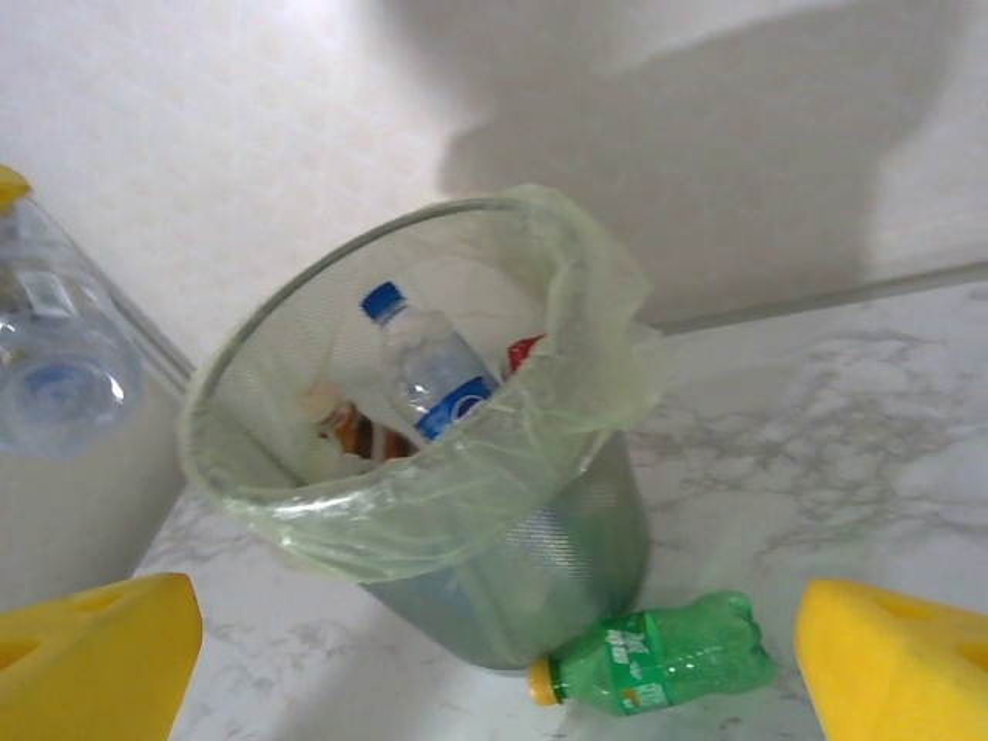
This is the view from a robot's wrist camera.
<question>camera frame (x right, y up, z backward): where is the green bottle relative to the fingertip point, in metres?</question>
<answer>(0.109, -0.144, -0.294)</answer>
